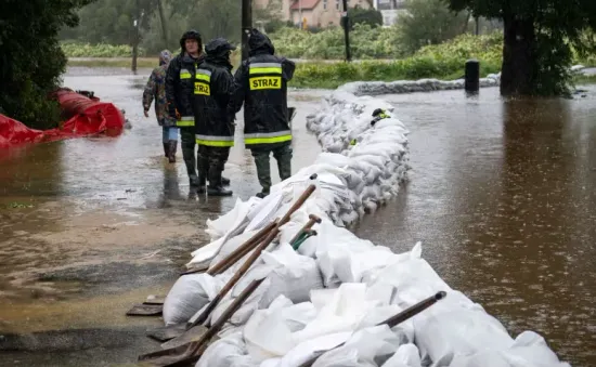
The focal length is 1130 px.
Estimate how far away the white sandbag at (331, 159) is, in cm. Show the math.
Opposite edges: (316, 157), (348, 162)
Physical span ≈ 27.5 cm
Span in the image = √((348 - 316)² + (162 - 157)²) = 32 px
Distance from the camera = focal length × physical span / span in the image = 1130 × 27.5 / 32 = 971.1 cm
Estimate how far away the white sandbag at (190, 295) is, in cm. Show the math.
Opposite edges: (209, 274), (165, 324)
Physical span ≈ 38.3 cm
Span in the image = √((209 - 165)² + (324 - 274)²) = 67 px
Distance from the camera = focal length × physical span / span in the image = 1130 × 38.3 / 67 = 646.0 cm
